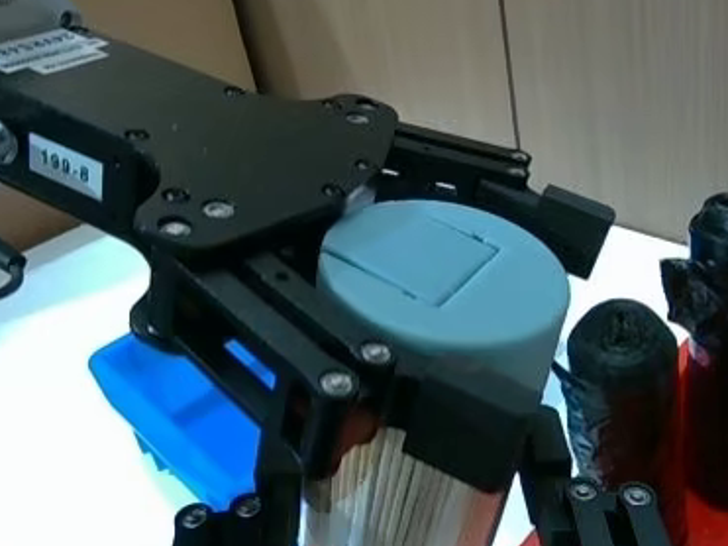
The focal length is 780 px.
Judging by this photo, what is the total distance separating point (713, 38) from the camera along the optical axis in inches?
19.37

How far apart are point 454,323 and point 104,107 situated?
0.300 feet

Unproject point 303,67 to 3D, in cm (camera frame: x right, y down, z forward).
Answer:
(-7.0, -23.8, 87.9)

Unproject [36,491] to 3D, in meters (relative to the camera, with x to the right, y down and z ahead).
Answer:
(-0.207, 0.137, 0.509)

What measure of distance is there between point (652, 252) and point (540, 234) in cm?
44.9

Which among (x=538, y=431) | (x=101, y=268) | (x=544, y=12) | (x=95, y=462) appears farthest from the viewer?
(x=101, y=268)

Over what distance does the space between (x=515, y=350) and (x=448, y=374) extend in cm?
1.5

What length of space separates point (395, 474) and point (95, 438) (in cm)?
44.0

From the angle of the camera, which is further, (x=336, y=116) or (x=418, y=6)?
(x=418, y=6)

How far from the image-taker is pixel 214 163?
158mm

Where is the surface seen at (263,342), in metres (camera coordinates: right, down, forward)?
(-0.016, 0.011, 0.128)

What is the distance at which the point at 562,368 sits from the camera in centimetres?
27.6

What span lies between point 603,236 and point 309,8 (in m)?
0.696

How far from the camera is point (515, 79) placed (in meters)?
0.643

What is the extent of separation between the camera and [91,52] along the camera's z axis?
19.0cm

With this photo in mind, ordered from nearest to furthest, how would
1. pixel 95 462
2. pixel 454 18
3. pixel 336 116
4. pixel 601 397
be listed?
pixel 336 116
pixel 601 397
pixel 95 462
pixel 454 18

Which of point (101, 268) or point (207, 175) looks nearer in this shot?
point (207, 175)

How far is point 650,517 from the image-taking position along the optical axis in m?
0.138

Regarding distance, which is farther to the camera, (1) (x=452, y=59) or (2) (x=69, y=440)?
(1) (x=452, y=59)

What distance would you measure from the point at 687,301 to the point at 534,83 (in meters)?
0.336

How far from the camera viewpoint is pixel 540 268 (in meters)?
0.153

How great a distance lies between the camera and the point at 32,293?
72.2 cm

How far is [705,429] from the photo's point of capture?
1.224 ft
